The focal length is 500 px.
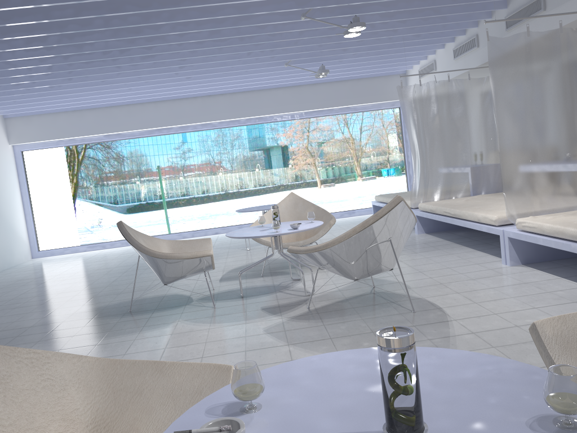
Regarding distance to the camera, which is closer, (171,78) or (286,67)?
(171,78)

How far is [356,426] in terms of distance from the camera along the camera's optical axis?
893 millimetres

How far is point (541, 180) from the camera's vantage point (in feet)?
13.4

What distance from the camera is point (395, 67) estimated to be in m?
8.57

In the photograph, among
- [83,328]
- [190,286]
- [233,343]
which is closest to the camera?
[233,343]

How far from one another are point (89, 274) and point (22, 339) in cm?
263

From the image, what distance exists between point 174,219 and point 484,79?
6759 mm

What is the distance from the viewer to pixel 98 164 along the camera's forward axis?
1039 centimetres

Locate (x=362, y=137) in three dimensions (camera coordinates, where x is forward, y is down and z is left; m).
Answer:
(10.79, -1.70, -1.59)

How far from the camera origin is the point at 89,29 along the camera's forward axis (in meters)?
4.47

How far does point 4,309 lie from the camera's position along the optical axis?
483 cm

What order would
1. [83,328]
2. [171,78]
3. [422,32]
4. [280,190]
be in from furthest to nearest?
[280,190], [171,78], [422,32], [83,328]

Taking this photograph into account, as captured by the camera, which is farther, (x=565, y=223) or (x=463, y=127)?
(x=463, y=127)

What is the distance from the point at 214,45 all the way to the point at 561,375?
5397 mm

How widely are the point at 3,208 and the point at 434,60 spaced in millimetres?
7168

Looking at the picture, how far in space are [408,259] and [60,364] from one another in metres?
3.88

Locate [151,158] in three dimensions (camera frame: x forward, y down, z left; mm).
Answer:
(10463, -1209, 2861)

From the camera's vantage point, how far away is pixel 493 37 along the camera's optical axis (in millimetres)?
3992

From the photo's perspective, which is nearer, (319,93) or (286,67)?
(286,67)

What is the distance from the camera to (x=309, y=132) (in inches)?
421

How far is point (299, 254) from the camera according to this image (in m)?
3.40

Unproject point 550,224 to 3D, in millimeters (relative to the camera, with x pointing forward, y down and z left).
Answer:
(3525, 54, -1851)

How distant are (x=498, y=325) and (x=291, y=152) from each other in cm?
821
